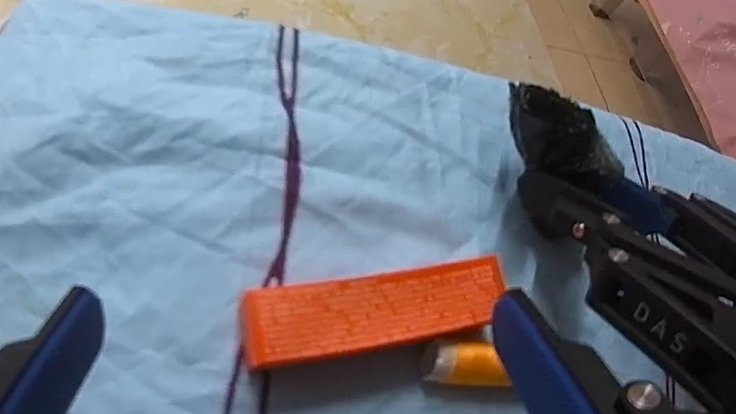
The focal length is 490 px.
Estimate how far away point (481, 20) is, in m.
1.424
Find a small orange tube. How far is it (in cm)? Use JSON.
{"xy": [471, 365], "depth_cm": 14.9}
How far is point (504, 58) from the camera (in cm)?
136.2
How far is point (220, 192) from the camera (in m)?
0.178
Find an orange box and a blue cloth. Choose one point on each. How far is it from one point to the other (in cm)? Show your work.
Orange box: pixel (368, 314), depth ~ 14.5 cm
Blue cloth: pixel (130, 140), depth ~ 17.9 cm
Difference in the image plane ~ 10.2 cm
Depth difference = 17.9 - 14.5 = 3.4 cm
Total distance = sqrt(difference in the image plane**2 + depth difference**2) = sqrt(10.2**2 + 3.4**2) = 10.8 cm
